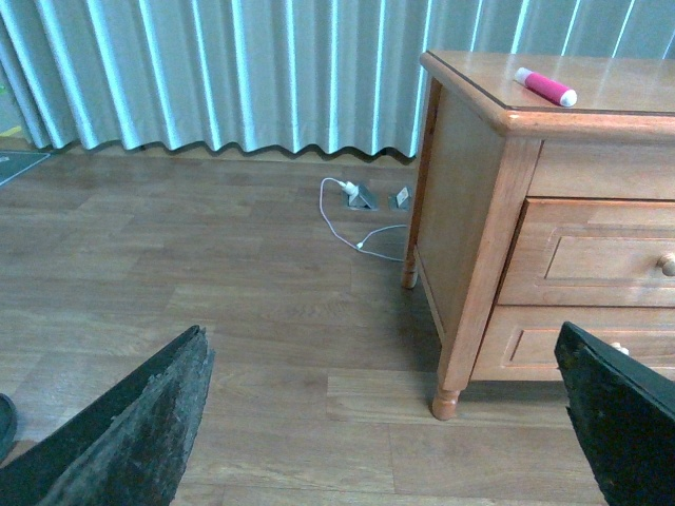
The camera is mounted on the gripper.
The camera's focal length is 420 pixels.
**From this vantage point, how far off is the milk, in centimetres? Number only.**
not in frame

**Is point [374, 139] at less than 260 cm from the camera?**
yes

